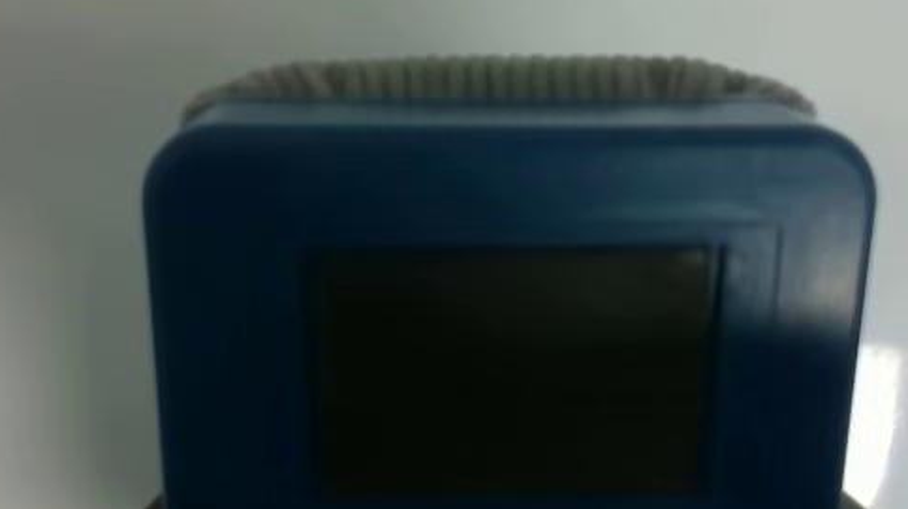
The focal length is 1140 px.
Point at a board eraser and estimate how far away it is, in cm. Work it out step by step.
Pixel: (506, 406)
Edge pixels: (160, 401), (848, 401)
Size in pixels = 848 − 160 = 688 px
True size ≈ 5.2 cm
Distance = focal length × true size / size in pixels = 1140 × 5.2 / 688 = 8.6 cm
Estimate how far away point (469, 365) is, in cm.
8.5
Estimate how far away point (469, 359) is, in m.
0.085
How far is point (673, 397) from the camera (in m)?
0.086
